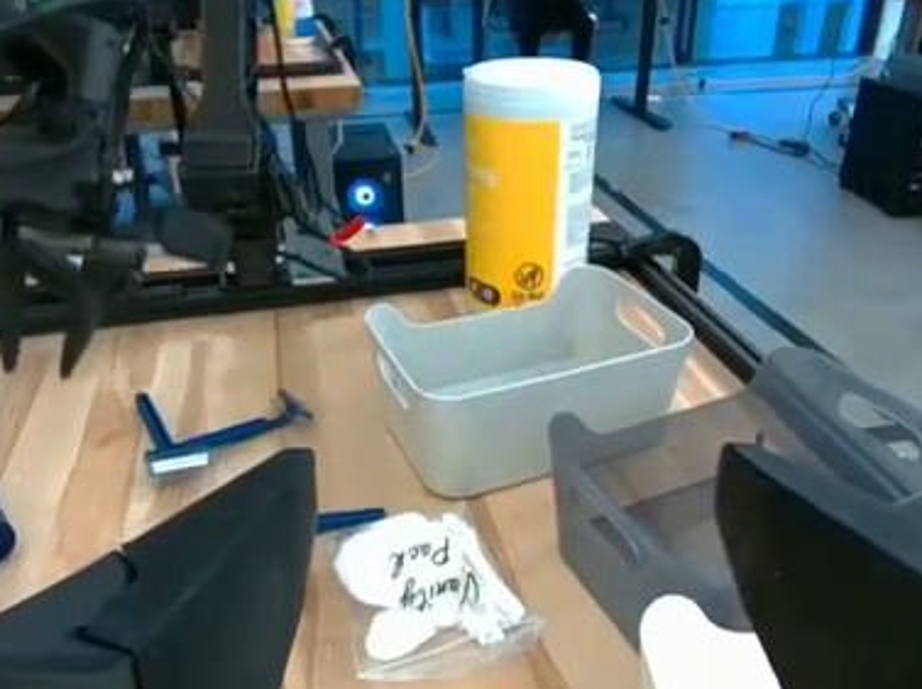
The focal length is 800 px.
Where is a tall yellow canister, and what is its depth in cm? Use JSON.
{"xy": [529, 94], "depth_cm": 59.3}
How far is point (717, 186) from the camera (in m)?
3.84
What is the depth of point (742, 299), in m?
2.74
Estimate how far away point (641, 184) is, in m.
3.90
